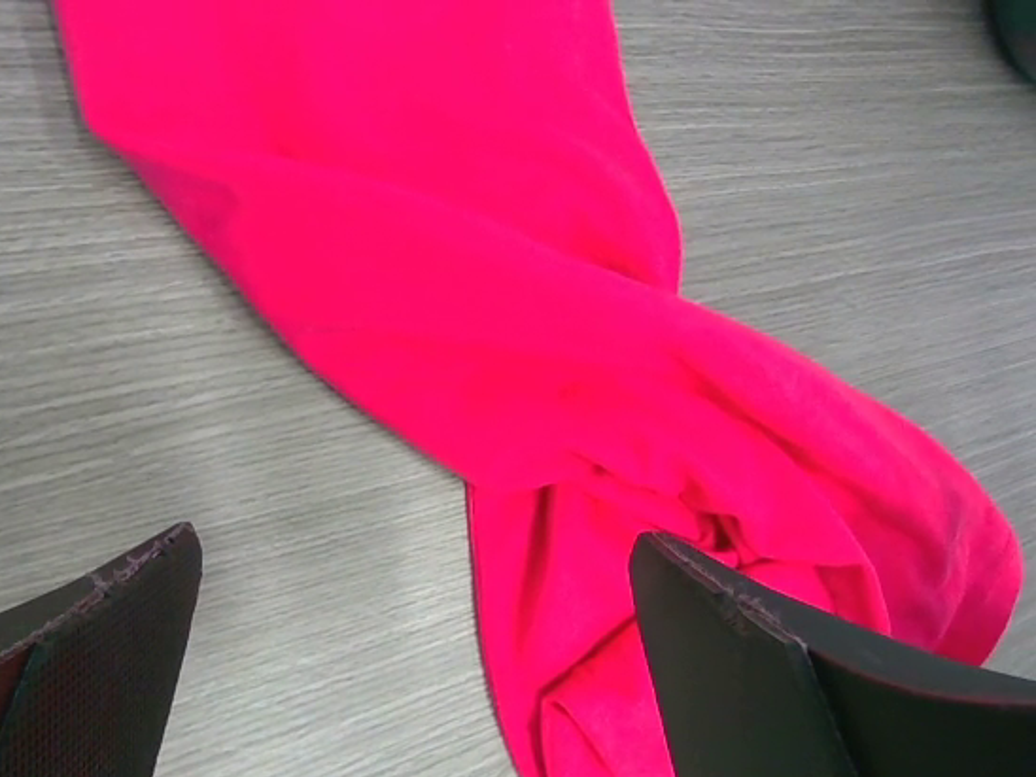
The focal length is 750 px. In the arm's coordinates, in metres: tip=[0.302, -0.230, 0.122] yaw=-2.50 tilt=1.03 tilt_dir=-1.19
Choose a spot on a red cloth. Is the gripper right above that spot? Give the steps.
Red cloth: pixel (422, 180)
Where the gripper would land: (298, 541)
Offset right in the image ≈ 0.038 m
Offset up in the image ≈ 0.126 m
Image right, in the arm's axes = (cos(yaw), sin(yaw)) = (cos(-2.50), sin(-2.50)) = (-0.801, -0.598)
Image up, in the arm's axes = (-sin(yaw), cos(yaw)) = (0.598, -0.801)
Move = offset right × image right + offset up × image up = 0.038 × (-0.801, -0.598) + 0.126 × (0.598, -0.801) = (0.045, -0.124) m
New position = tip + move = (0.302, -0.230) + (0.045, -0.124) = (0.347, -0.354) m
Length of the move = √(0.045² + (-0.124)²) = 0.132 m
Lined up (within 0.02 m)? 0.132 ≥ 0.02, so no
